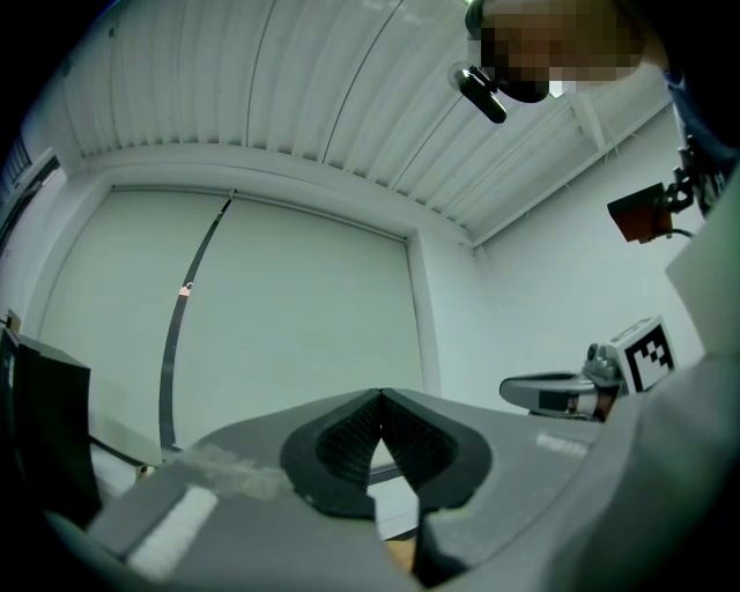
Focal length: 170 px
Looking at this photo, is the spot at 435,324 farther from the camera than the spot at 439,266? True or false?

false

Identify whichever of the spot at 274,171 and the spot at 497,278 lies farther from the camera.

the spot at 497,278

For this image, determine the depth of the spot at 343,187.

1.32 m

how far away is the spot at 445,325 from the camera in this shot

1.31 m

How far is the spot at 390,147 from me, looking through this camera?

1.16 m

